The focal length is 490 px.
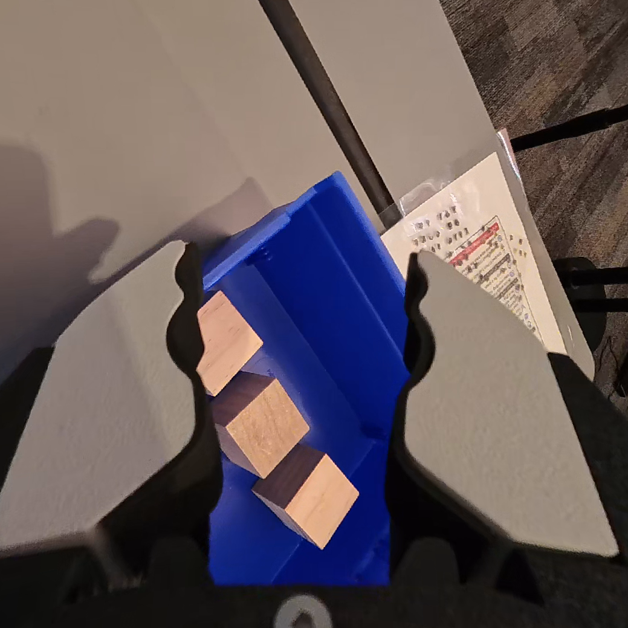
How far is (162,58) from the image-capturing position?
268mm

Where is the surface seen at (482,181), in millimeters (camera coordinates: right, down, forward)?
(154, -125, 441)

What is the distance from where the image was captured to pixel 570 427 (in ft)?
0.254

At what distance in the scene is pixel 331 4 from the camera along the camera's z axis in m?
0.338

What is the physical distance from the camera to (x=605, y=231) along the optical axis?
2120 millimetres

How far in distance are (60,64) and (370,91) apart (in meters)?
0.217

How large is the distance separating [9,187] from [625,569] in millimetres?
264

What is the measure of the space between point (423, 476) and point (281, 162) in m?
0.278

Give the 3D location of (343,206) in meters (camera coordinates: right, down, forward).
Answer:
(0.014, -0.051, 0.221)

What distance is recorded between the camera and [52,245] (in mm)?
239

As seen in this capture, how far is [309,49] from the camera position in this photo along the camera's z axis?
12.90 inches

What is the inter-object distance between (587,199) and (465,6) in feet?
3.139

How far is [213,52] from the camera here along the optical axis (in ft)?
0.937

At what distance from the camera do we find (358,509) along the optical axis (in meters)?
0.326

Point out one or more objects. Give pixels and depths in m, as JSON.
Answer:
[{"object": "dark strip", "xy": [291, 35], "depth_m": 0.318}, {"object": "printed sheet", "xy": [480, 262], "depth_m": 0.439}]
